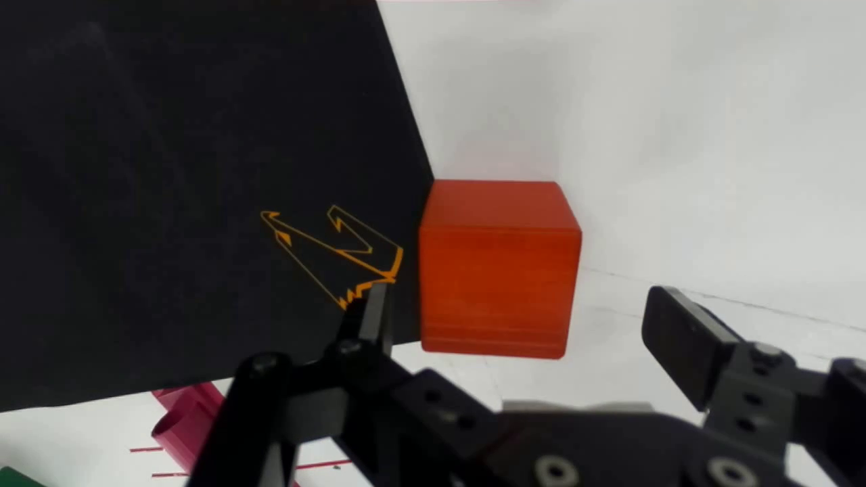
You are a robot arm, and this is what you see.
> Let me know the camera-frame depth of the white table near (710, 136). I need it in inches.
The white table near (710, 136) sits about 7.4 in away.
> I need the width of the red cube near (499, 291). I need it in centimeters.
The red cube near (499, 291): about 5.1 cm.
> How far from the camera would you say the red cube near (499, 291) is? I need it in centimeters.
It's 16.3 cm away.
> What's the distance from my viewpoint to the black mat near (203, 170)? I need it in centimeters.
About 21.9 cm.
